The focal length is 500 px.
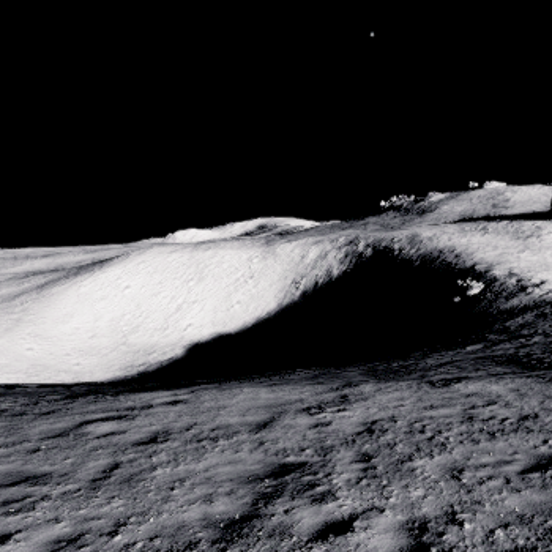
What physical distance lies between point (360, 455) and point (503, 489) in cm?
231

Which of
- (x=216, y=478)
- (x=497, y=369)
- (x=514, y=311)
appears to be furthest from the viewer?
(x=514, y=311)

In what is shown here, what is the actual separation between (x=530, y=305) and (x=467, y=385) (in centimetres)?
3393

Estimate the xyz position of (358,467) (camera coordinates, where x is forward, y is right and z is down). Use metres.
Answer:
(8.33, 1.30, 2.88)

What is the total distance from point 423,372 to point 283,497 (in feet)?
31.7

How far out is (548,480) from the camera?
24.6 feet

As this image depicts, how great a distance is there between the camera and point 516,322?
35.4m

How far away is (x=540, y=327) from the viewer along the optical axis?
31.3 m

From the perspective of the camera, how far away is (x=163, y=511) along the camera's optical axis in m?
7.22

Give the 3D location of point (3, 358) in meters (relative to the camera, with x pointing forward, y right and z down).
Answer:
(79.42, -40.51, 11.68)

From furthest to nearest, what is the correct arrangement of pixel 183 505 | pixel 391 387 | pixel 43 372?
1. pixel 43 372
2. pixel 391 387
3. pixel 183 505

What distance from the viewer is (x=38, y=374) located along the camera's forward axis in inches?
3066

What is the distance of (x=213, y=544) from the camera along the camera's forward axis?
20.7 feet

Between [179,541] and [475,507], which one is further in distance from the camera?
[475,507]

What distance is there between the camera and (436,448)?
29.4 feet

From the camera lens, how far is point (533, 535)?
611 centimetres

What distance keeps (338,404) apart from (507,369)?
270 inches

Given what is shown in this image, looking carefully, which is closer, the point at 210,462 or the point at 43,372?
the point at 210,462

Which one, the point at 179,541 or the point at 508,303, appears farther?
the point at 508,303

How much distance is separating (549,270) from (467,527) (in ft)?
199

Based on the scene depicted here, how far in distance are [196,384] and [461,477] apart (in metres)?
10.7

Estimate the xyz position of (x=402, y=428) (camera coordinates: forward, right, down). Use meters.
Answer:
(10.13, 2.44, 2.81)

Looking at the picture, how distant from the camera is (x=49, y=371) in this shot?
7922 cm
